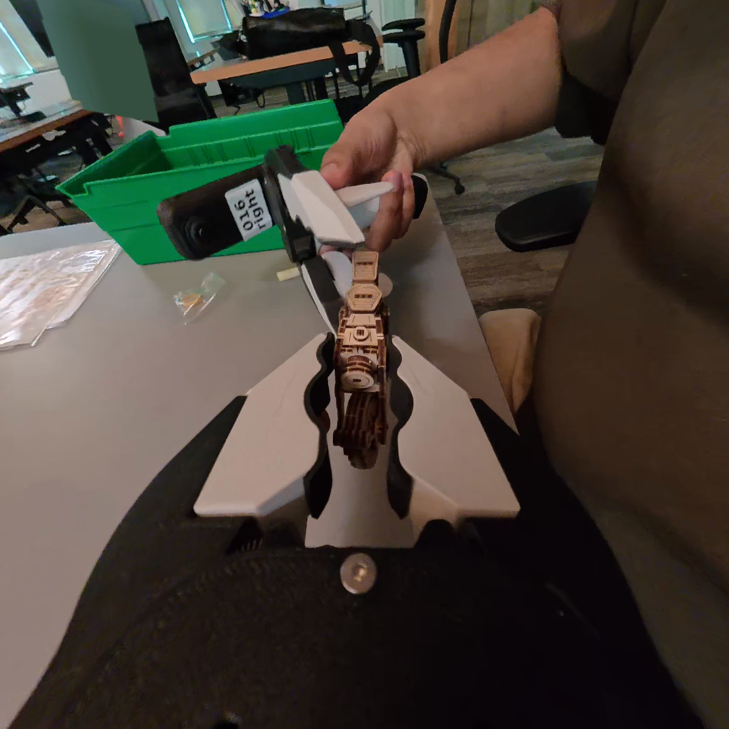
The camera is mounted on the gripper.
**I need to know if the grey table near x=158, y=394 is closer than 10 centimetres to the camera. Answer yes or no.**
No.

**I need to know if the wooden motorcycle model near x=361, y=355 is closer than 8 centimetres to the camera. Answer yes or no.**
No.

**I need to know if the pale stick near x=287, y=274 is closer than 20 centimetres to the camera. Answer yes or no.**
No.

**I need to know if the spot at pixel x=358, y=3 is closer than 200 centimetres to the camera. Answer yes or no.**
No.

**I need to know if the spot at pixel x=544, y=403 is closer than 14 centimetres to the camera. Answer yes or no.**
No.

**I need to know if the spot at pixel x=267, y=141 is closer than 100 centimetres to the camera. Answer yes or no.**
Yes.

